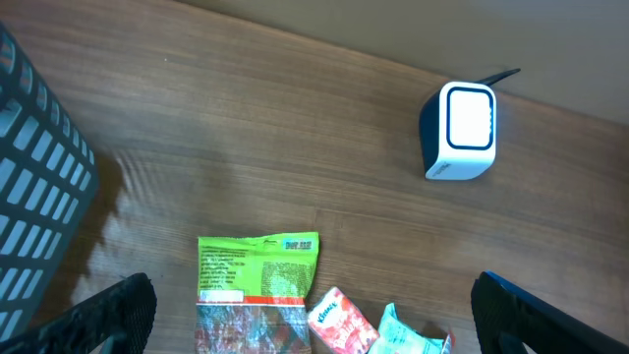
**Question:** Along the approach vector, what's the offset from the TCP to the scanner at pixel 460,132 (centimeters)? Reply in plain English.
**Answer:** 34.2 cm or so.

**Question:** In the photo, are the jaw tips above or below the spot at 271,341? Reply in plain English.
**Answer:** In the photo, the jaw tips are above the spot at 271,341.

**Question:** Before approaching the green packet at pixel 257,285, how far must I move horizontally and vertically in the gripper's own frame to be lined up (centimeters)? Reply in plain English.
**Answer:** Move the gripper 6.4 cm to the left and 19.4 cm down.

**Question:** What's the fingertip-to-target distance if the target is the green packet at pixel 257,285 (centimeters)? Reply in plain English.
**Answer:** Close to 28.4 cm.

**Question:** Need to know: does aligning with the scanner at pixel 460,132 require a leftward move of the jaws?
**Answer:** No.

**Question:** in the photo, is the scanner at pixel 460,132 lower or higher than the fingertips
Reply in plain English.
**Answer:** The scanner at pixel 460,132 is higher in the photo.

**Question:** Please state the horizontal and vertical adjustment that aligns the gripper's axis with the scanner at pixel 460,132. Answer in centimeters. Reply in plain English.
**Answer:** The in-plane displacement from the gripper axis to the scanner at pixel 460,132 amounts to 19.6 cm to the right and 6.2 cm down.

